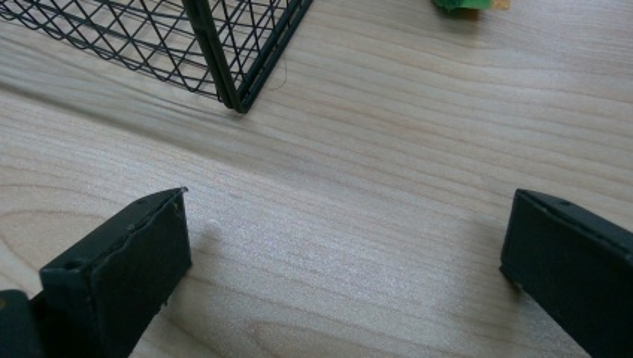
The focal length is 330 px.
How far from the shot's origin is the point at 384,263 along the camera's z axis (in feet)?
0.31

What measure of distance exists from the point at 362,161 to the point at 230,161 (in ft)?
0.15

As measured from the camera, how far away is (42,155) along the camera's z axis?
0.11m

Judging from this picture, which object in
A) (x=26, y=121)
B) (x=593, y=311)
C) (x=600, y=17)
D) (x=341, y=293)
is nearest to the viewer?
(x=593, y=311)

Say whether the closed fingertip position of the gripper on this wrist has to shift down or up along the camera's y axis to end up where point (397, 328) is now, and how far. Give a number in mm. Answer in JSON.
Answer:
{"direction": "down", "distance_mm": 34}

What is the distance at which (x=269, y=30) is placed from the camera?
137 mm

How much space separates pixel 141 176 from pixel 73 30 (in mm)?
81

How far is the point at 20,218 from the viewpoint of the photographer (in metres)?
0.10

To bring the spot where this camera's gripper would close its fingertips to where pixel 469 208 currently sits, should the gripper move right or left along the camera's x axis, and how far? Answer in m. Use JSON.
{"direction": "right", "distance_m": 0.040}

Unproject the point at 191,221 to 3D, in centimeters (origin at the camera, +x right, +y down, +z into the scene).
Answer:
(-3.9, 1.3, 10.2)

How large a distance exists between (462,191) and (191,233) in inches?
3.41

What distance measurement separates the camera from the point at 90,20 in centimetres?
12.9

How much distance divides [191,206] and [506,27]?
0.480ft

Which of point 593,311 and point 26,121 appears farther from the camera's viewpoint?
point 26,121

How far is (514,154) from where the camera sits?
0.363ft

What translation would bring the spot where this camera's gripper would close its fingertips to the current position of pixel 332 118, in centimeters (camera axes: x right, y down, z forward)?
(-0.3, -2.8, 0.5)

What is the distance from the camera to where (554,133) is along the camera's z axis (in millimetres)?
114

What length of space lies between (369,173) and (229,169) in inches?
1.85

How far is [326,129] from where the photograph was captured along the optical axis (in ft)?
0.38

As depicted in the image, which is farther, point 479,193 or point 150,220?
point 479,193

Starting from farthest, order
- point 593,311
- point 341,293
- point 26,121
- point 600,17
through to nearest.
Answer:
point 600,17, point 26,121, point 341,293, point 593,311

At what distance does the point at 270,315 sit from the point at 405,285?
39 mm

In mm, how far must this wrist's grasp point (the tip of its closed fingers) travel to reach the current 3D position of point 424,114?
44

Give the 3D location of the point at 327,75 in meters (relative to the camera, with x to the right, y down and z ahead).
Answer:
(0.005, -0.040, 0.127)

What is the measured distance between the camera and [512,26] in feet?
0.45

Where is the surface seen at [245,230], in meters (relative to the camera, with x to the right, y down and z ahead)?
(-0.022, 0.016, 0.100)

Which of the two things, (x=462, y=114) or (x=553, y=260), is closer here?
(x=553, y=260)
